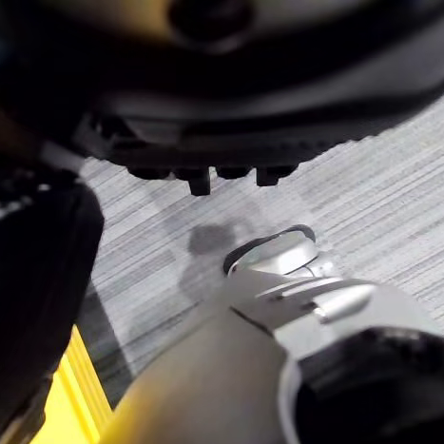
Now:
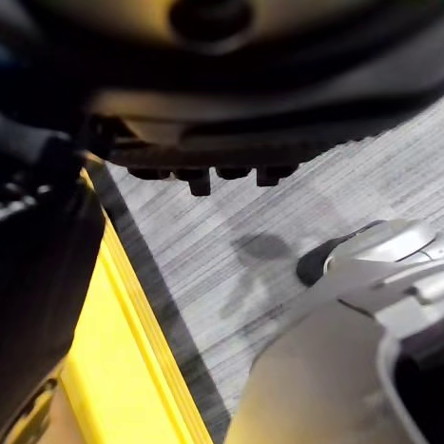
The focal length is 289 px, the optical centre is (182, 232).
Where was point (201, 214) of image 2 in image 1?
[133, 203]
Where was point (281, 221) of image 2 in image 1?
[214, 216]
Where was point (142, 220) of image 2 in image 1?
hidden
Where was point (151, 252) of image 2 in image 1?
hidden
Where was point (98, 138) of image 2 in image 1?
on the gripper
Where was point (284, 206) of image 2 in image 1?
[217, 203]
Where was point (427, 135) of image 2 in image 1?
[346, 149]
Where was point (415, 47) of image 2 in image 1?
on the gripper
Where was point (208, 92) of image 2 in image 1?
on the gripper
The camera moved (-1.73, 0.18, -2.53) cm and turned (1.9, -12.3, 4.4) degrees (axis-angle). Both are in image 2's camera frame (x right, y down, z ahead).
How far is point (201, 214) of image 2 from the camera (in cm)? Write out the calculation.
Match in image 1: (133, 203)
Lens distortion: small
With the camera's turn undone = (133, 203) rotated by (-1.9, 12.3, -4.4) degrees = (194, 214)
Parallax in x = 194 - 201 = -7 px, too small to triangulate
Estimated depth: about 73.4 cm
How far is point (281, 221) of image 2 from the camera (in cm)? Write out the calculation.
Match in image 1: (214, 216)
Lens distortion: small
With the camera's turn undone = (214, 216) rotated by (-1.9, 12.3, -4.4) degrees = (278, 220)
Parallax in x = 278 - 281 = -3 px, too small to triangulate
Estimated depth: about 65.4 cm
